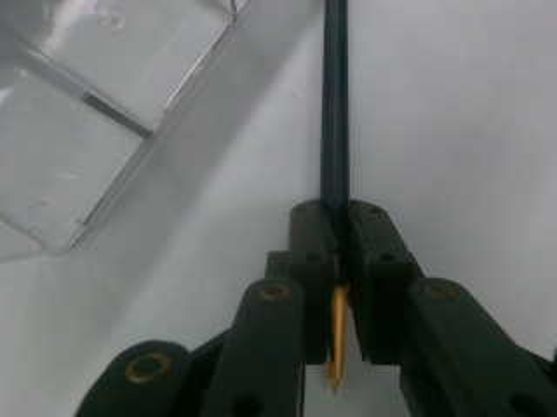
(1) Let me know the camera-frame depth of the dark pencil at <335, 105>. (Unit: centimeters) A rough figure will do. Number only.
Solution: 10
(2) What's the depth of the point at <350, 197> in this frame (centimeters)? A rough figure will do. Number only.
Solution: 10
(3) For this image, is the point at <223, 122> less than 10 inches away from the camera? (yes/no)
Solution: Yes.
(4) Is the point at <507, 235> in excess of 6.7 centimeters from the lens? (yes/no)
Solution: Yes.
